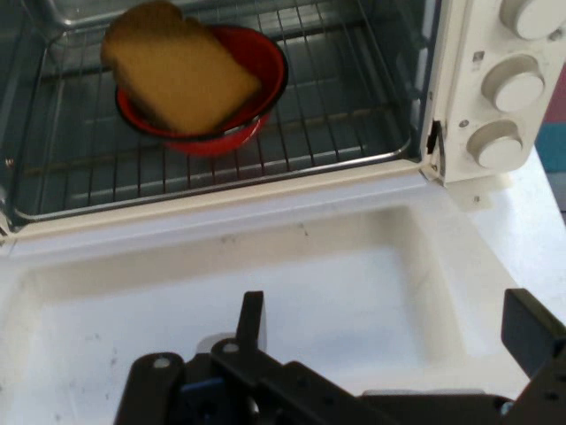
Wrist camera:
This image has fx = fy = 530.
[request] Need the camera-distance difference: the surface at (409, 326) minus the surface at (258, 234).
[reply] -7cm
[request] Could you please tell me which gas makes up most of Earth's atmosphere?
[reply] Nitrogen makes up most of Earth's atmosphere.
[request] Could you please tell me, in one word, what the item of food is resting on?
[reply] Bowl
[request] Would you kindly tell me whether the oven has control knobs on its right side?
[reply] Yes, it does.
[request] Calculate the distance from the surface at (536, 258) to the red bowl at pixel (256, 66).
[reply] 31cm
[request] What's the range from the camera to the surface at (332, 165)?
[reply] 50cm
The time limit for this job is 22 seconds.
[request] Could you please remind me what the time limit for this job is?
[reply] The time limit is 22 seconds.
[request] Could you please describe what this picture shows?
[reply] A black gripper is in front of an open white toaster oven, where a slice of bread rests on a red bowl on the wire rack.
